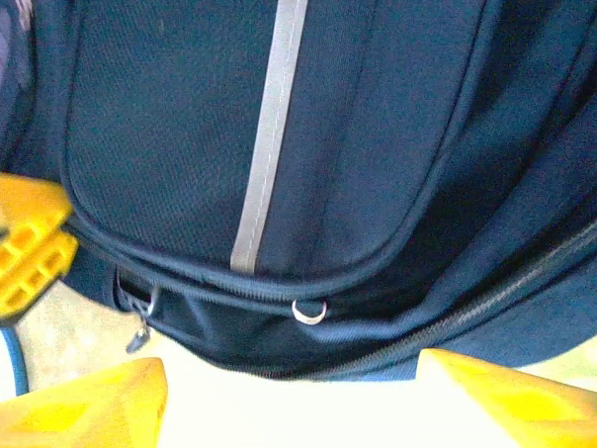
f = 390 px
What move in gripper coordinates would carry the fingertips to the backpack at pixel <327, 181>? right: 1.4 cm, up: 2.8 cm, forward: 5.8 cm
